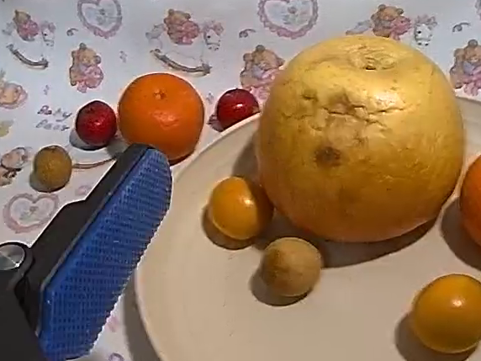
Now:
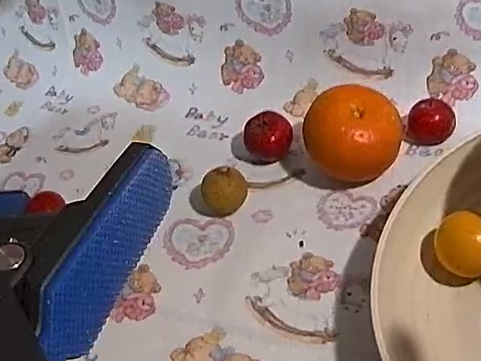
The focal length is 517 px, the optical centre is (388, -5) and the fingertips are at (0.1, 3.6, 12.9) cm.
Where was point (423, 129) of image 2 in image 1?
[227, 115]
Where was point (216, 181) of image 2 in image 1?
[44, 158]
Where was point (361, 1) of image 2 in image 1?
[176, 2]
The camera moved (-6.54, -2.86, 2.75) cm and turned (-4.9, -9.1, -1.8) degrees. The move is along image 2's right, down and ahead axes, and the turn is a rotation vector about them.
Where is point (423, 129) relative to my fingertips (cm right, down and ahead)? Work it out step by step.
Match in image 1: (227, 115)
Lens distortion: too large to triangulate
Estimated depth ≈ 26.4 cm
Right of the camera ≈ 1.8 cm
Down from the camera ≈ 7.0 cm
Offset = (right, down, depth) − fingertips = (1.8, 7.0, 26.4) − (0.1, 3.6, 12.9) = (1.7, 3.4, 13.5) cm
Is that point where the fingertips would close? no
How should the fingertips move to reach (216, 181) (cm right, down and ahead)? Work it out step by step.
Match in image 1: (44, 158)
Lens distortion: too large to triangulate
Estimated depth ≈ 22.6 cm
Right of the camera ≈ -8.2 cm
Down from the camera ≈ 8.8 cm
Offset = (right, down, depth) − fingertips = (-8.2, 8.8, 22.6) − (0.1, 3.6, 12.9) = (-8.3, 5.2, 9.7) cm
Is that point where the fingertips would close? no
